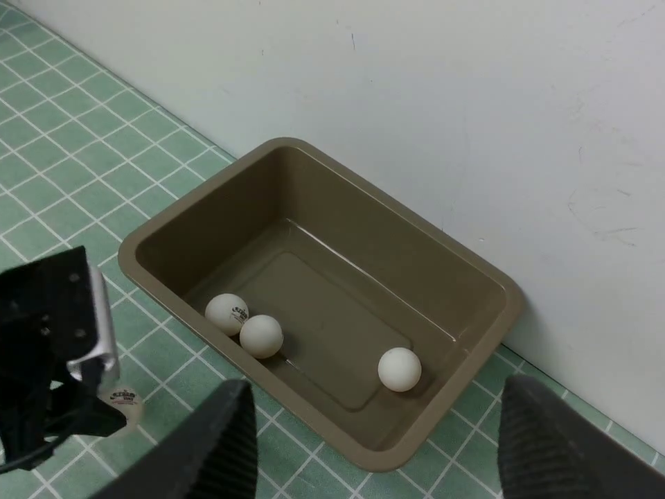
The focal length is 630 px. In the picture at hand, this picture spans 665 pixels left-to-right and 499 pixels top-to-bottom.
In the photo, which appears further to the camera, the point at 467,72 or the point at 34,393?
the point at 467,72

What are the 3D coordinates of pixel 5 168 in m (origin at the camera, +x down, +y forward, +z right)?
(-0.088, 0.707, -0.356)

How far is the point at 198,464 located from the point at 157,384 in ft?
1.679

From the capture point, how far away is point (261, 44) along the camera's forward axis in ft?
1.994

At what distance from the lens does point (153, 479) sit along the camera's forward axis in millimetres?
82

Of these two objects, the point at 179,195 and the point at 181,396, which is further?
the point at 179,195

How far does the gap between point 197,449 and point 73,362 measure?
307 mm

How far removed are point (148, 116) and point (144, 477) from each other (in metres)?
0.753

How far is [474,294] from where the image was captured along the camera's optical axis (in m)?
0.584

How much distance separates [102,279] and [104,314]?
0.074 ft

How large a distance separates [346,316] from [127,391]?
22.0 centimetres

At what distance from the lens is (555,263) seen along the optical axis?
20.71 inches

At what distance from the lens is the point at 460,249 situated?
58.2cm

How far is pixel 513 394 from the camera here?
10.7cm

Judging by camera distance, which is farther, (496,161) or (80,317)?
(496,161)

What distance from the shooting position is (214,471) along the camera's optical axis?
0.090m

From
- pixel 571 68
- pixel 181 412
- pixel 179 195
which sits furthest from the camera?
pixel 179 195

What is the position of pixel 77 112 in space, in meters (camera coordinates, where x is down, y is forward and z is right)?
(-0.164, 0.773, -0.304)

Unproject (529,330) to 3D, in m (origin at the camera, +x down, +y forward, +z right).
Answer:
(0.078, 0.596, 0.190)

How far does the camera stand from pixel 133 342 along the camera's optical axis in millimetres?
592

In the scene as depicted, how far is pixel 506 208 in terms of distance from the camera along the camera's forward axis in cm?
52.7

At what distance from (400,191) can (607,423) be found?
11.67 inches

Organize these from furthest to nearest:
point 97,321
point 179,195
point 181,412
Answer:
point 179,195 > point 181,412 > point 97,321
